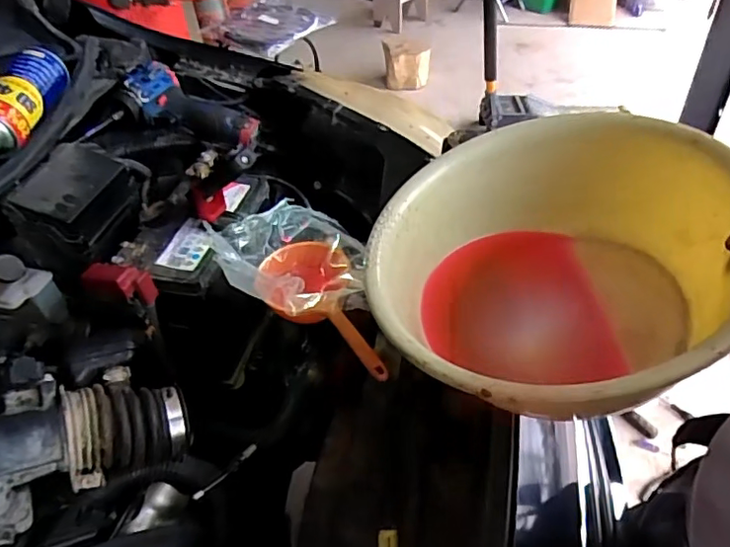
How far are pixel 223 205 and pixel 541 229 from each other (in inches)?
16.69

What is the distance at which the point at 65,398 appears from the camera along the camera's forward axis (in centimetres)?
53.3

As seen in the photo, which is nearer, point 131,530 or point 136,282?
point 131,530

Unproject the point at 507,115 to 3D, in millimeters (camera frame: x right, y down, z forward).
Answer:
(559, -622, 2223)

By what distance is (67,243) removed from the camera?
758mm

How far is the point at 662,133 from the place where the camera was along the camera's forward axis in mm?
565

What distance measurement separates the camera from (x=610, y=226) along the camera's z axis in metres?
0.643

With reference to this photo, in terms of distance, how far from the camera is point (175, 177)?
0.924 meters

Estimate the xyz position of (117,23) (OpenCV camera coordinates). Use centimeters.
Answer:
(-41.6, -42.3, 100.0)

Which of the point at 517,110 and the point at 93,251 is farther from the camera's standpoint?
the point at 517,110

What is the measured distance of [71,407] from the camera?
0.527 m

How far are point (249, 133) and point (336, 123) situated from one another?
132mm

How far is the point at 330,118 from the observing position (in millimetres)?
899

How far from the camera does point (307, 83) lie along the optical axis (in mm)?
942

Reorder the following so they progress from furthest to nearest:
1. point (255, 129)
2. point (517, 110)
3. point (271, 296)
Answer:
point (517, 110)
point (255, 129)
point (271, 296)

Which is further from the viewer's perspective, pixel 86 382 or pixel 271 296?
pixel 271 296

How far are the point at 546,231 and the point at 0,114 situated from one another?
2.121 feet

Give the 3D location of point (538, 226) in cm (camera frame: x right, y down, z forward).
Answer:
(21.1, -5.7, 68.4)

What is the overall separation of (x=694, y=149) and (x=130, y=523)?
2.181ft

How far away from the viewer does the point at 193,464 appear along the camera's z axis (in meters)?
0.610

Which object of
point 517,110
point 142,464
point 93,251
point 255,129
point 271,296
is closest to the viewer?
point 142,464

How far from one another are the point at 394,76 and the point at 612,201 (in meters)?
2.199

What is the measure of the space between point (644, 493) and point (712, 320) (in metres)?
0.949
